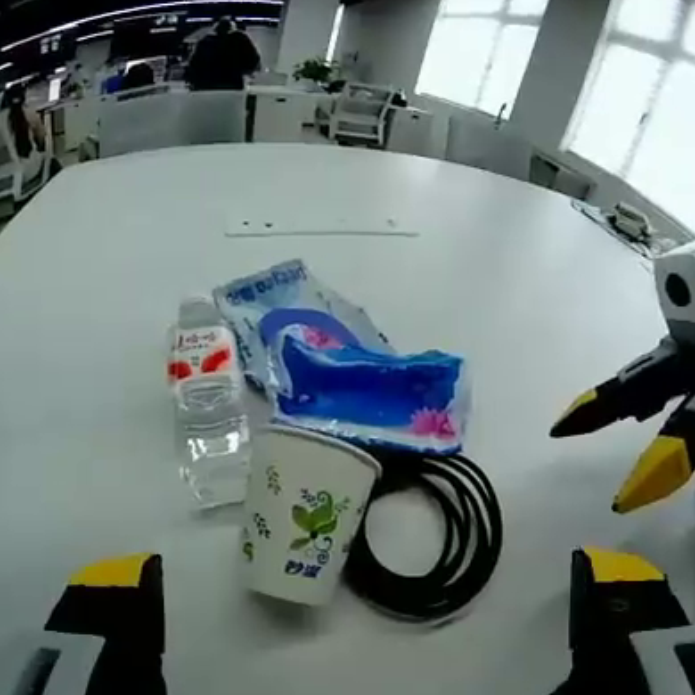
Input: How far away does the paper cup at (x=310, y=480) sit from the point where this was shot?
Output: 6.8in
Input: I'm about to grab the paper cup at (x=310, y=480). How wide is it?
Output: 2.2in
